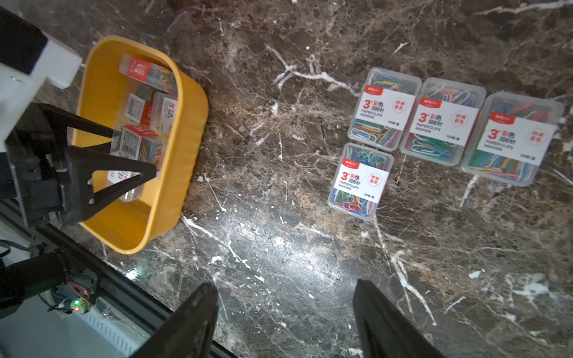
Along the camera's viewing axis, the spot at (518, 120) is 0.173 m out.
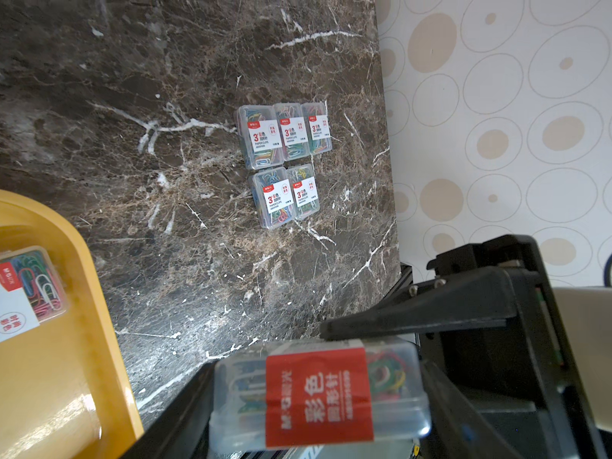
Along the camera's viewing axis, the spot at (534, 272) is 0.111 m out.
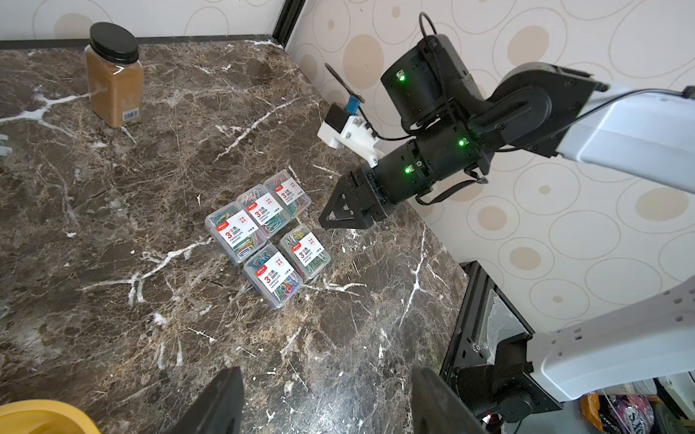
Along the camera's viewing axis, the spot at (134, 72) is 0.306 m out.
